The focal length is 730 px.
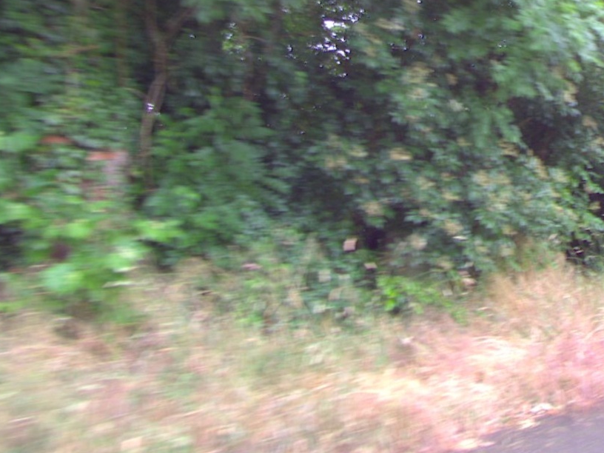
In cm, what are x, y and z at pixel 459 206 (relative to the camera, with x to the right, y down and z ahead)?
(116, -14, 530)

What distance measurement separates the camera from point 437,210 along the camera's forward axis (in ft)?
15.8

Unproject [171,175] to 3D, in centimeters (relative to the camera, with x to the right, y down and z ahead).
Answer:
(-80, -32, 482)

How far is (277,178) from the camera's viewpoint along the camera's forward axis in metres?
5.01

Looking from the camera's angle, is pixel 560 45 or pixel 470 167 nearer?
pixel 560 45

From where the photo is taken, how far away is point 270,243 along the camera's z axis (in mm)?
4792

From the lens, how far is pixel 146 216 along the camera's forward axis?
480 centimetres

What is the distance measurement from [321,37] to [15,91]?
194cm

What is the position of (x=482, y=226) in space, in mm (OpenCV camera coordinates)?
(1406, 4, 5575)

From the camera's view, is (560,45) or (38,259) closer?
(560,45)

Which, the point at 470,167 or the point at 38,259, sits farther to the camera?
the point at 470,167

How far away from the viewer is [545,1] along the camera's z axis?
400cm

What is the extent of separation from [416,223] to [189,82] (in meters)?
2.07

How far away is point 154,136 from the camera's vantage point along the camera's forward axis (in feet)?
16.0

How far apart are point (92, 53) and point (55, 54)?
0.22 metres

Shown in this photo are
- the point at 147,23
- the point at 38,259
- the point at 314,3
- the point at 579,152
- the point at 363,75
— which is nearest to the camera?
the point at 38,259

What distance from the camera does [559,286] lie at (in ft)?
21.3

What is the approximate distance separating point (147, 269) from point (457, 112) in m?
2.43

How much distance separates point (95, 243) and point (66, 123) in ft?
2.63

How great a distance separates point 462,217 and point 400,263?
2.14 feet

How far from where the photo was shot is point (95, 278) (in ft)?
12.7

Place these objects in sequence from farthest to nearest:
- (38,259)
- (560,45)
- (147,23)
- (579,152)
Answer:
(579,152), (147,23), (38,259), (560,45)

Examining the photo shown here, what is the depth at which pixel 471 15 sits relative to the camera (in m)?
4.61
